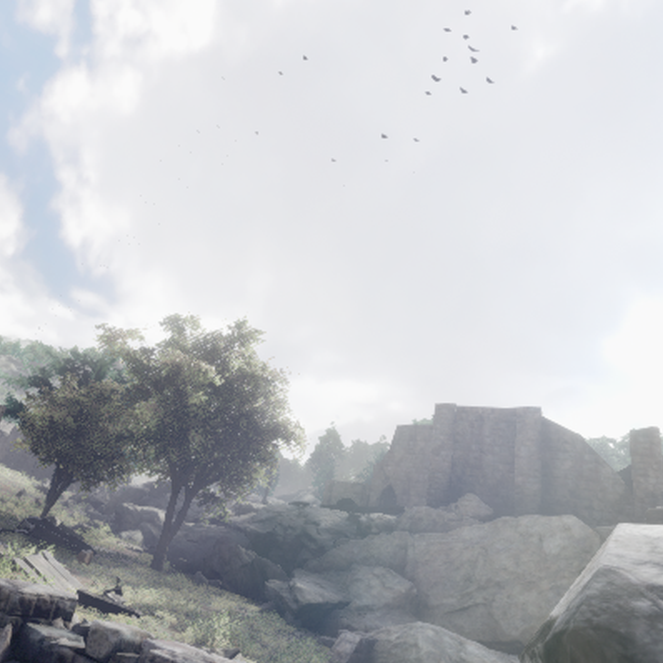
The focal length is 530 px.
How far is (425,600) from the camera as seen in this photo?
2495 centimetres

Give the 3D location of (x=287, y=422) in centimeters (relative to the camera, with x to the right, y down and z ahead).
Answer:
(-268, 518, 2970)

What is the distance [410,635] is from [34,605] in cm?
1340

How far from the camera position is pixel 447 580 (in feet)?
83.1

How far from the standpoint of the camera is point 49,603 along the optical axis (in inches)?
350

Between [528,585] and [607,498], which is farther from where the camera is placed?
[607,498]

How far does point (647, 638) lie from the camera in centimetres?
89

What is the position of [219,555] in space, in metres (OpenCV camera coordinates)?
(-6.29, 12.27, 28.60)

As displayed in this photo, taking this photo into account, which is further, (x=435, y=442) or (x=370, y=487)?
(x=370, y=487)

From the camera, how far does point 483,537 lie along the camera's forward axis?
26.6 m

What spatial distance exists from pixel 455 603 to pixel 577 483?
1025cm

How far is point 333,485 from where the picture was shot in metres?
54.6

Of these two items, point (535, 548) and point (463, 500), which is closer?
point (535, 548)

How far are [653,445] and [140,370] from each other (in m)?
26.8

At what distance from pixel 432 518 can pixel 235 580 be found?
35.8ft

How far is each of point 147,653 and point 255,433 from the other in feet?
76.1

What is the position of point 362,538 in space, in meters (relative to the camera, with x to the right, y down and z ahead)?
(1.45, 11.75, 30.67)

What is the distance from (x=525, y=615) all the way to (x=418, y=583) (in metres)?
4.91

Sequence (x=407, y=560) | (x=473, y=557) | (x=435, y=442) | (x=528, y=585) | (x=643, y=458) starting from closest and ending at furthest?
(x=528, y=585) < (x=473, y=557) < (x=407, y=560) < (x=643, y=458) < (x=435, y=442)

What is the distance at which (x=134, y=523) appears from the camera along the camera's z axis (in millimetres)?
38985

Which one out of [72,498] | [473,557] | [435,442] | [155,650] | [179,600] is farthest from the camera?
[72,498]

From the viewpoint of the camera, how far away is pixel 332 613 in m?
24.3

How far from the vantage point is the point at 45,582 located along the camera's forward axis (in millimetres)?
12670
